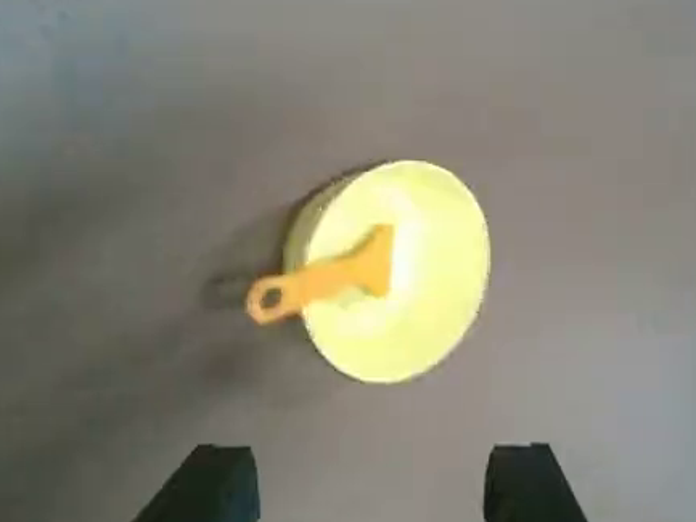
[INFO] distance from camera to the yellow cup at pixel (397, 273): 37.4 cm
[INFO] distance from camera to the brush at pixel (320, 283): 30.3 cm
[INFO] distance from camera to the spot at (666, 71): 47.8 cm
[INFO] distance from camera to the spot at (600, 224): 47.4 cm
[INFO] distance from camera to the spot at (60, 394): 29.6 cm
